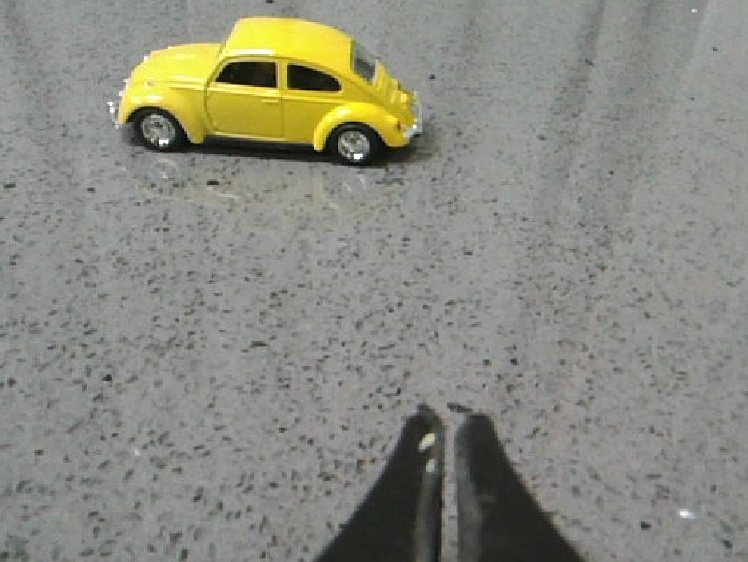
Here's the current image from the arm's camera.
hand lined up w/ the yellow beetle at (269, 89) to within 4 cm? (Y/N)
N
